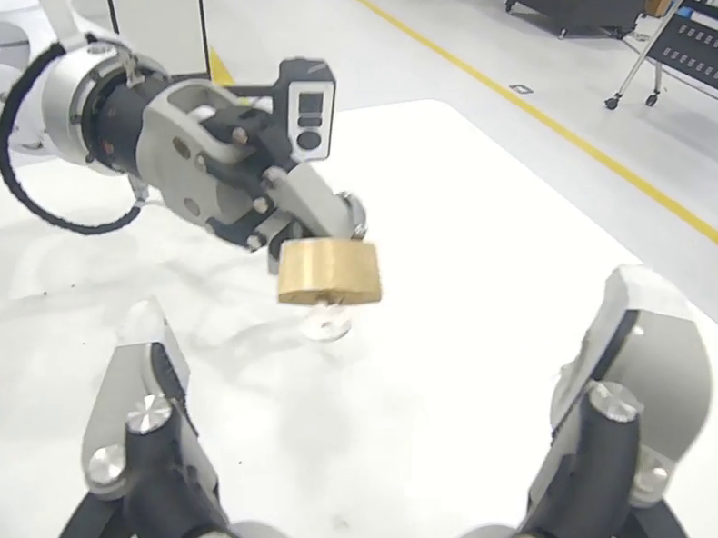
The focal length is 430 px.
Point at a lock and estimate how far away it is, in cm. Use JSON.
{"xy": [326, 272], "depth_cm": 19.7}
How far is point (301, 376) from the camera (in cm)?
31.1
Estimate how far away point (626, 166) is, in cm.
202.4
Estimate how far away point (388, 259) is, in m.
0.405
